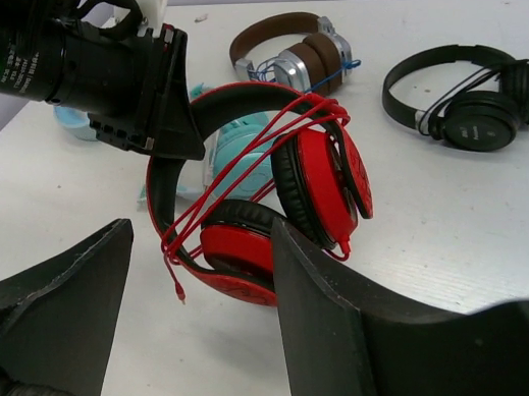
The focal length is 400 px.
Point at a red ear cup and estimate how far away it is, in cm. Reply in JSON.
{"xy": [314, 194], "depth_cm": 24.4}
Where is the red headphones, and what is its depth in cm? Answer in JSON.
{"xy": [319, 170], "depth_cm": 24.7}
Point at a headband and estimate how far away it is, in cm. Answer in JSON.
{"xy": [486, 57], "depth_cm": 48.8}
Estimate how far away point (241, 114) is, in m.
0.355
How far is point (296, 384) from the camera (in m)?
0.108
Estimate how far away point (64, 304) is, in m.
0.085
